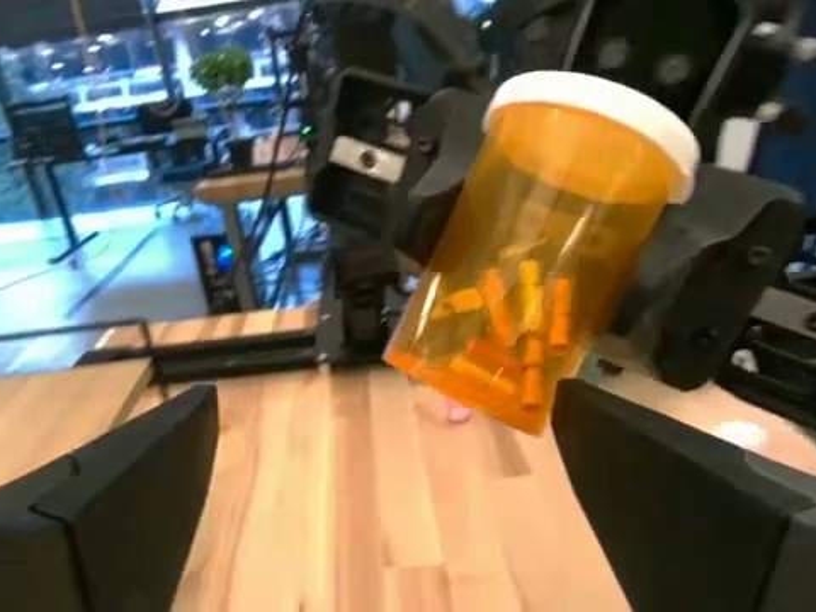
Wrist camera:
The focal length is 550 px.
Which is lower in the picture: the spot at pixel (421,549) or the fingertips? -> the spot at pixel (421,549)
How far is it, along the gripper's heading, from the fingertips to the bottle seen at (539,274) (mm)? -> approximately 6 mm
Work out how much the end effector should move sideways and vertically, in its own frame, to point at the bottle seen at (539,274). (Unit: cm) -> right: 3.0 cm, then up: 2.6 cm
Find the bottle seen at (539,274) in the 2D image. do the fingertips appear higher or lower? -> lower
